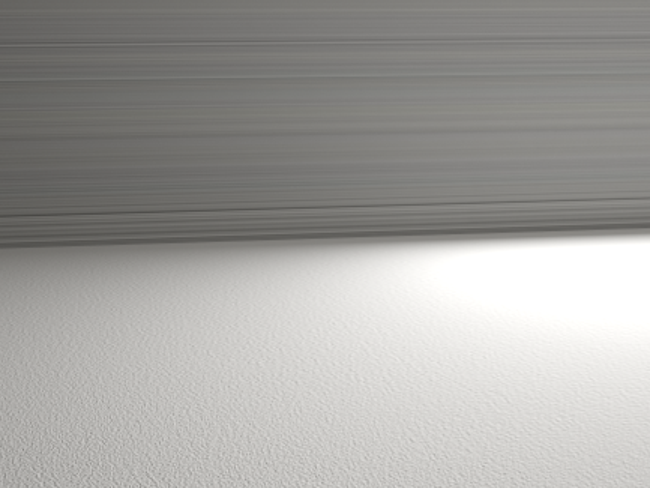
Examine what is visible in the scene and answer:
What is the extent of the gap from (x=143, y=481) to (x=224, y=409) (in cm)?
36

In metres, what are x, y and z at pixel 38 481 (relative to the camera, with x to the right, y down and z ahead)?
(-0.45, 0.37, 2.10)

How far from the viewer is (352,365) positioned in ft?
8.92

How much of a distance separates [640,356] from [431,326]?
48 centimetres

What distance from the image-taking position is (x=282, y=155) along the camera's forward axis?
393 cm

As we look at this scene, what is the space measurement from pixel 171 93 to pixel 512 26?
104 centimetres

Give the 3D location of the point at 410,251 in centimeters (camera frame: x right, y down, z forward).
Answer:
(24, 2, 381)

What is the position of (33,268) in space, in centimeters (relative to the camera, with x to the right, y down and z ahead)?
(-79, 6, 359)

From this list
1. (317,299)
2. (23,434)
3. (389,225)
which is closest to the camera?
(23,434)

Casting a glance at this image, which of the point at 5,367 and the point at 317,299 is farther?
the point at 317,299

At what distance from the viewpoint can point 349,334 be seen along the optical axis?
2.95 m

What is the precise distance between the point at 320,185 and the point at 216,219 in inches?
12.8

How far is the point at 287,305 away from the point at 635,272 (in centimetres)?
99

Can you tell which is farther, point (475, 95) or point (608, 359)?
point (475, 95)

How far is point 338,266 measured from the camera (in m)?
3.62

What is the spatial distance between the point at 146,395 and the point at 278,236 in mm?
1495

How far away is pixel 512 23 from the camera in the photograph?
13.0 feet

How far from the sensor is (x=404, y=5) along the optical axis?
3895 millimetres

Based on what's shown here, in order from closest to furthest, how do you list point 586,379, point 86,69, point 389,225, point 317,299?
point 586,379, point 317,299, point 86,69, point 389,225

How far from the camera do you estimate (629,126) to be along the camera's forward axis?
409cm

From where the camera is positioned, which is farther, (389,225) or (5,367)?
(389,225)

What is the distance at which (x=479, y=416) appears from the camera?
241 cm

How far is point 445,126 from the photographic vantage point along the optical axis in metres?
3.99
